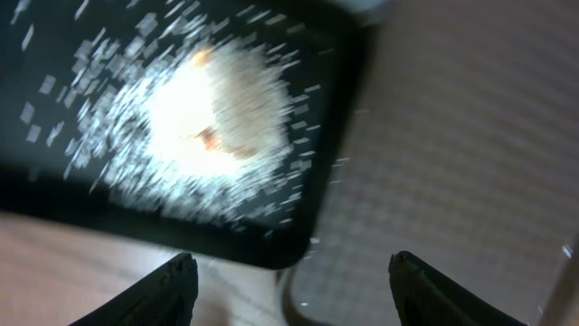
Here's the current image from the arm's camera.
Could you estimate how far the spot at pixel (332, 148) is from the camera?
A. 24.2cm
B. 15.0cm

A

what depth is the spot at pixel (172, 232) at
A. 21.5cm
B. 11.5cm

A

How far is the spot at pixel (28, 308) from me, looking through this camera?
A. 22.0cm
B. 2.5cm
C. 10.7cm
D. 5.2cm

A

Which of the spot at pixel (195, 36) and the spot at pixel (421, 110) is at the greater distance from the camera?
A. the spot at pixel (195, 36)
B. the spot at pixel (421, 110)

B

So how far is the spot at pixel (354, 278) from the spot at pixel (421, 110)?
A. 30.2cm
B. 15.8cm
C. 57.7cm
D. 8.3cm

B

